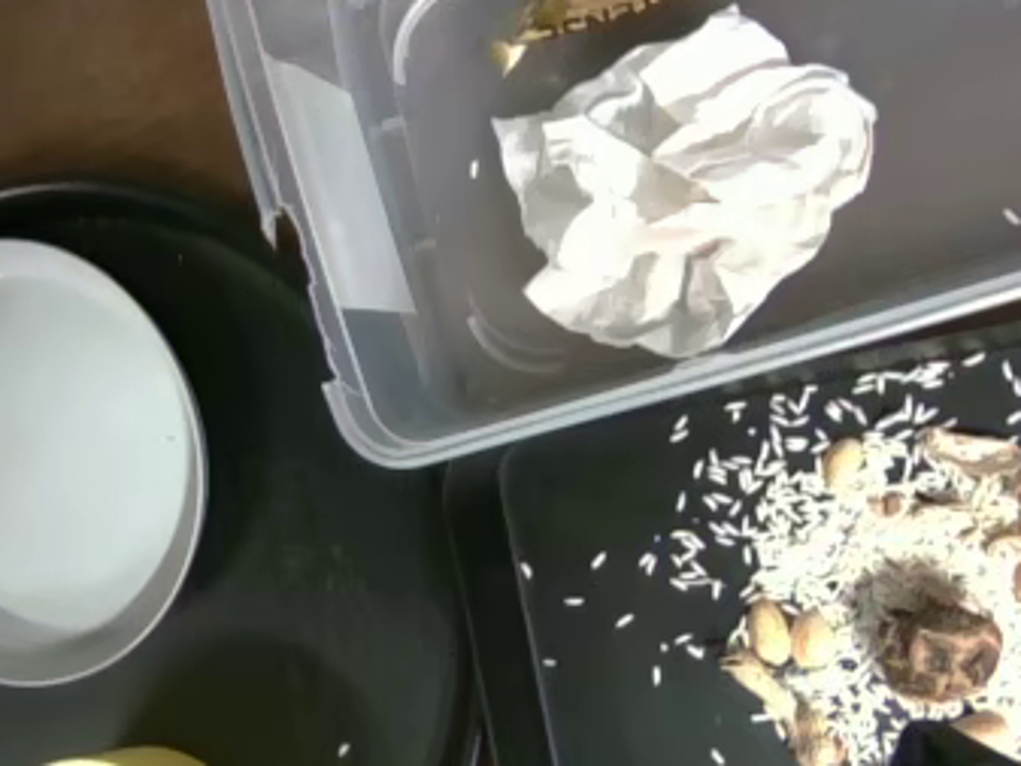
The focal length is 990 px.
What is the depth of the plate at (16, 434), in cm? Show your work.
Actual span: about 18.7 cm
Edge pixels: (19, 240), (19, 682)
Span in pixels = 682 - 240 = 442 px
Distance from the camera = focal length * actual span / span in pixels = 990 * 18.7 / 442 = 41.9 cm
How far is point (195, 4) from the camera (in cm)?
39.7
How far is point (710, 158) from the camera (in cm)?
29.5
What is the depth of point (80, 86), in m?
0.416
